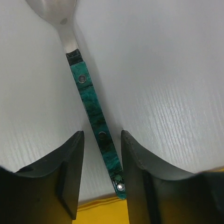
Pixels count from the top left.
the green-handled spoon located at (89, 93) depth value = 13.6 cm.
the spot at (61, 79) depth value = 14.0 cm.
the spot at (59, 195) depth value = 6.8 cm.
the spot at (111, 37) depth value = 13.7 cm.
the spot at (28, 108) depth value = 14.2 cm.
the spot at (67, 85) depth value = 14.0 cm.
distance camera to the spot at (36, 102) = 14.2 cm.
